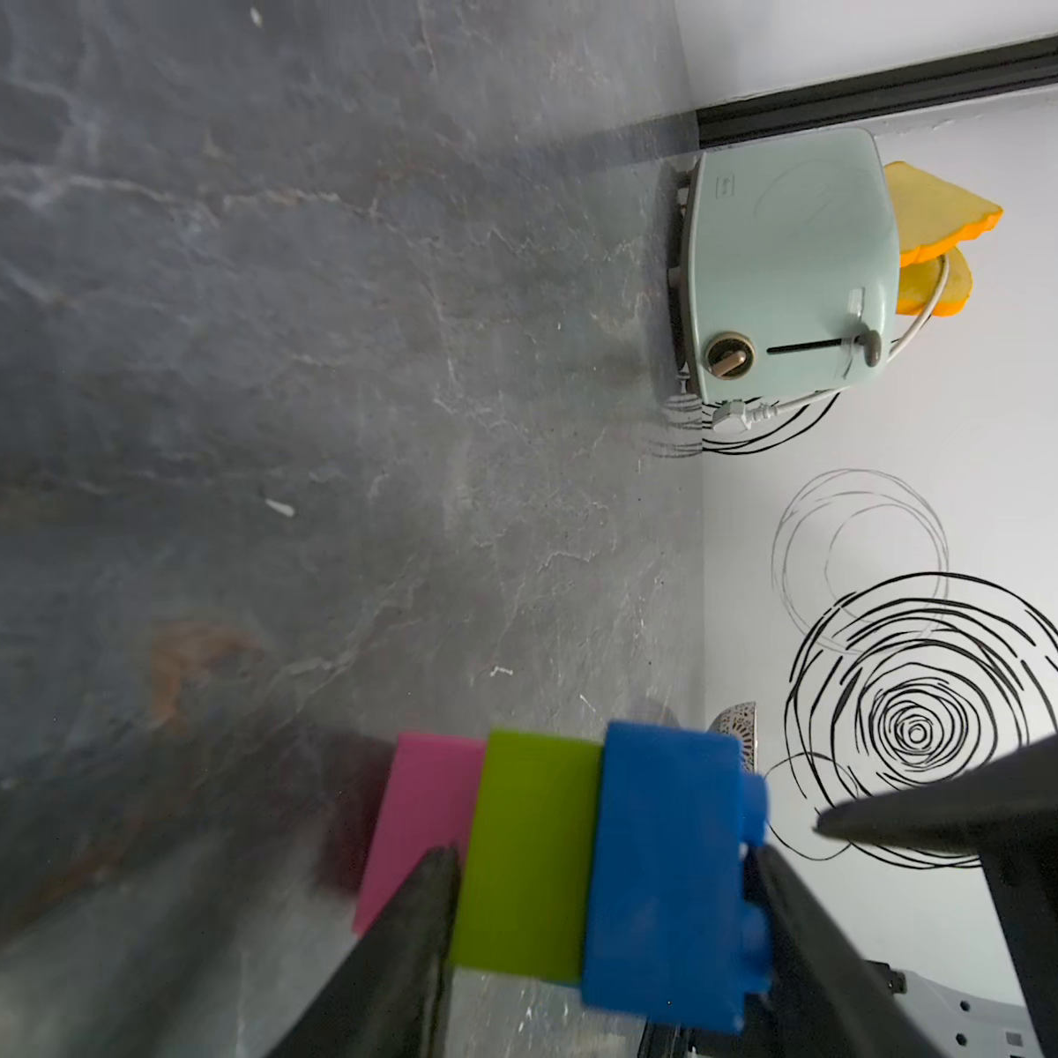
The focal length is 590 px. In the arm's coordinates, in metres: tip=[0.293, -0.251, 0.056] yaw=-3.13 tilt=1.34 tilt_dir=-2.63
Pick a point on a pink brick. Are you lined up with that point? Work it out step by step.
Pink brick: pixel (423, 806)
Where the gripper would land if lowered vertically: (386, 839)
Error right in the image ≈ 0.000 m
Error up in the image ≈ 0.006 m
Image right, in the arm's axes = (cos(yaw), sin(yaw)) = (cos(-3.13), sin(-3.13)) = (-1.000, -0.012)
Image up, in the arm's axes = (-sin(yaw), cos(yaw)) = (0.012, -1.000)
Move = error right × image right + error up × image up = 0.000 × (-1.000, -0.012) + 0.006 × (0.012, -1.000) = (0.000, -0.006) m
Target = tip + move = (0.293, -0.251) + (0.000, -0.006) = (0.293, -0.257) m
Length of the move = √(0.000² + (-0.006)²) = 0.006 m
Lined up (within 0.02 m)? 0.006 < 0.02, so yes
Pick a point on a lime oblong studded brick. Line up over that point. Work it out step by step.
Lime oblong studded brick: pixel (541, 777)
Where the gripper would land if lowered vertically: (386, 839)
Error right in the image ≈ -0.011 m (measured in the arm's xy plane; from this camera angle, the point appears right of the landing spot)
Error up in the image ≈ 0.017 m
Image right, in the arm's axes = (cos(yaw), sin(yaw)) = (cos(-3.13), sin(-3.13)) = (-1.000, -0.012)
Image up, in the arm's axes = (-sin(yaw), cos(yaw)) = (0.012, -1.000)
Move = error right × image right + error up × image up = -0.011 × (-1.000, -0.012) + 0.017 × (0.012, -1.000) = (0.011, -0.017) m
Target = tip + move = (0.293, -0.251) + (0.011, -0.017) = (0.304, -0.268) m
Length of the move = √(0.011² + (-0.017)²) = 0.02025 m
Lined up before the move (within 0.02 m)? 0.02025 ≥ 0.02, so no
